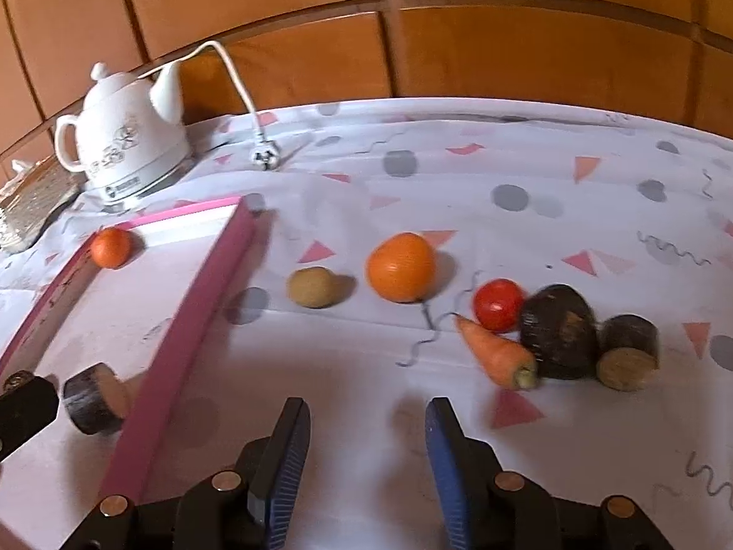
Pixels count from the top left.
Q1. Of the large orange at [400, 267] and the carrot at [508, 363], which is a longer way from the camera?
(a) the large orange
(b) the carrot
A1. a

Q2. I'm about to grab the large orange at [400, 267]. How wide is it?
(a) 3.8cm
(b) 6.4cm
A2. a

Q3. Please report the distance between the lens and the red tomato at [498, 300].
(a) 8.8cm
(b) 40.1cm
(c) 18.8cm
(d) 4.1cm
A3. c

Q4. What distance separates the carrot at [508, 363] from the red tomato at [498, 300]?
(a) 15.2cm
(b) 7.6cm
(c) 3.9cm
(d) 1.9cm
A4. c

